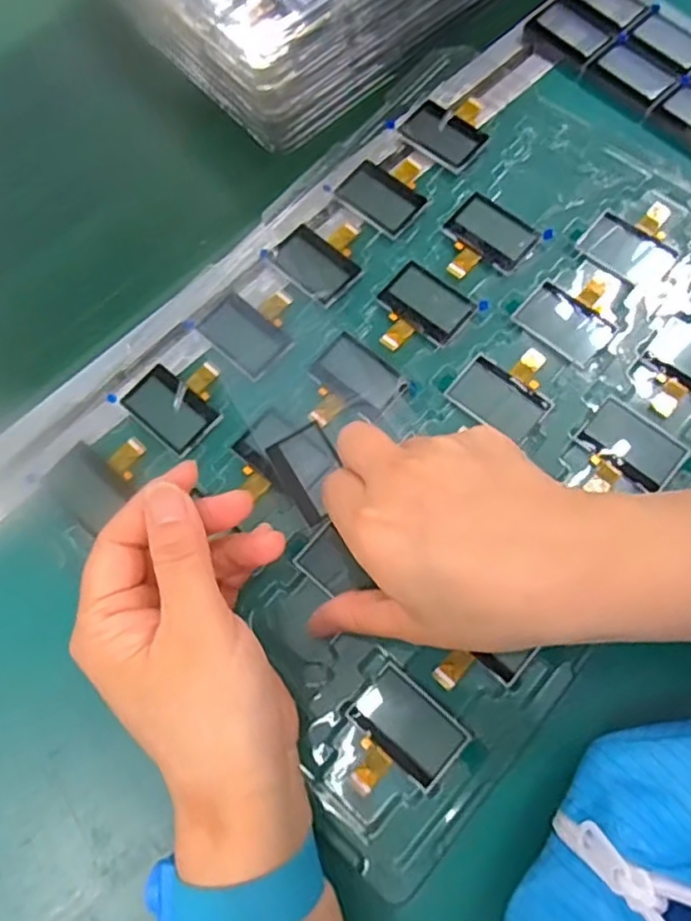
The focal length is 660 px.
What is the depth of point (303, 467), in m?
0.320
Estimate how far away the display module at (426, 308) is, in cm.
34.8
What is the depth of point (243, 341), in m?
0.351
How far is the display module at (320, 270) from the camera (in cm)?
36.3
